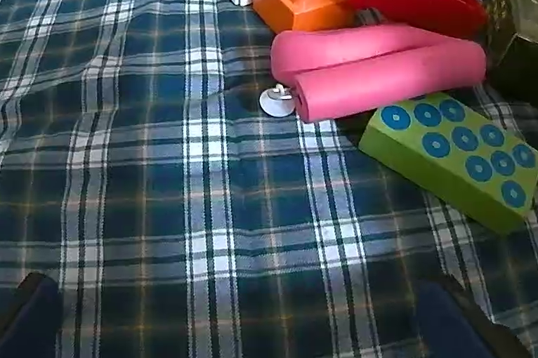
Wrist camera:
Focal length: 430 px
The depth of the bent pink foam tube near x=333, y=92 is 12.1 centimeters.
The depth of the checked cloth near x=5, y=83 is 15.8 centimeters.
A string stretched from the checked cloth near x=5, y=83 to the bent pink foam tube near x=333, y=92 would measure 12.9 centimeters.
